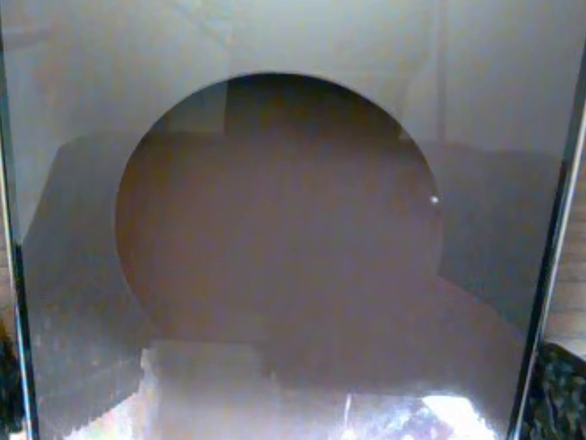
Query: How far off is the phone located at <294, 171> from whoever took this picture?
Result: Roughly 8 cm.
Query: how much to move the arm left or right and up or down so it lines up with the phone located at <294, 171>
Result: 0 cm to the right, 4 cm up.
